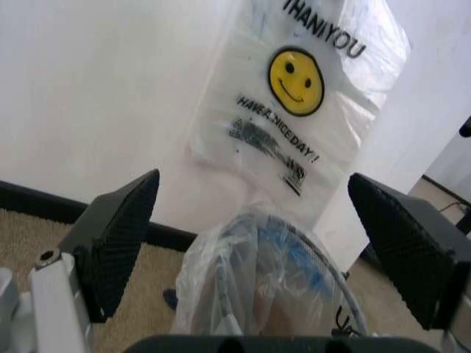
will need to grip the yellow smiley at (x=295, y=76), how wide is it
9.4 cm
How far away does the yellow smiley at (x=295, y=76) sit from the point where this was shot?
46.2 cm
